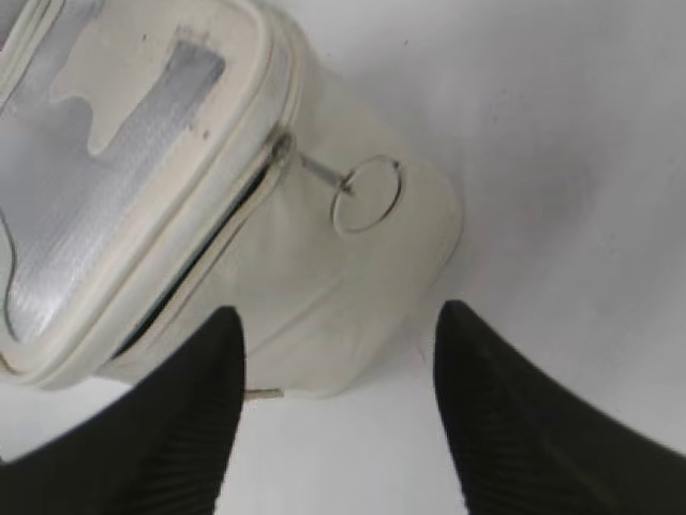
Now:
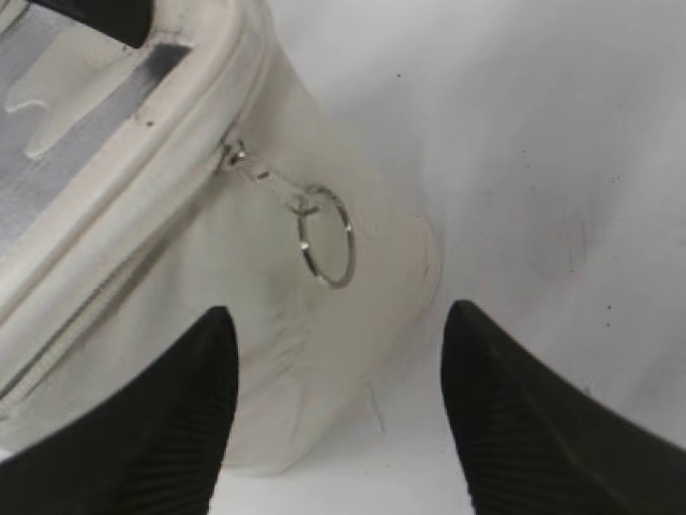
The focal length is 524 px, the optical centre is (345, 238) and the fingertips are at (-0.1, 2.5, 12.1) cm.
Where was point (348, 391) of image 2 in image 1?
[391, 328]
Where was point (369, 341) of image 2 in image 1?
[406, 287]
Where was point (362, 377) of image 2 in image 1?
[401, 314]
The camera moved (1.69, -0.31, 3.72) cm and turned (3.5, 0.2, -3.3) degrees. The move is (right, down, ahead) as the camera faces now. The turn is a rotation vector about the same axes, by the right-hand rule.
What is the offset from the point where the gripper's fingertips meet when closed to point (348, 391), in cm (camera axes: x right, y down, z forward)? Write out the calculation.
Match in image 1: (391, 328)
Lens distortion: small
With the camera's turn undone = (391, 328) rotated by (-3.5, -0.2, 3.3) degrees = (383, 364)
Disparity in x = 383 - 348 = 35 px
Pixels from centre = 383 - 345 = 38 px
Depth = (focal length * move right - pixels from centre * move ahead) / disparity = (524 * 1.69 - 38 * 3.72) / 35 = (885.56 - 141.36) / 35 = 744.2 / 35 = 21.3 cm
Right of the camera = (x - centre x) * depth / focal length = (348 - 345) * 21.3 / 524 = 0.1 cm
Down from the camera = (y - centre y) * depth / focal length = (391 - 238) * 21.3 / 524 = 6.2 cm
From the fingertips = (right, down, depth) - fingertips = (0.1, 6.2, 21.3) - (-0.1, 2.5, 12.1) = (0.2, 3.7, 9.2) cm
Between the fingers? no
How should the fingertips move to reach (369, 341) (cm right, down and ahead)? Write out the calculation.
Match in image 1: (406, 287)
Lens distortion: small
With the camera's turn undone = (406, 287) rotated by (-3.5, -0.2, 3.3) degrees = (401, 323)
Disparity in x = 401 - 369 = 32 px
Pixels from centre = 401 - 345 = 56 px
Depth = (focal length * move right - pixels from centre * move ahead) / disparity = (524 * 1.69 - 56 * 3.72) / 32 = (885.56 - 208.32) / 32 = 677.24 / 32 = 21.2 cm
Right of the camera = (x - centre x) * depth / focal length = (369 - 345) * 21.2 / 524 = 1.0 cm
Down from the camera = (y - centre y) * depth / focal length = (341 - 238) * 21.2 / 524 = 4.2 cm
From the fingertips = (right, down, depth) - fingertips = (1.0, 4.2, 21.2) - (-0.1, 2.5, 12.1) = (1.1, 1.7, 9.1) cm
Between the fingers? no
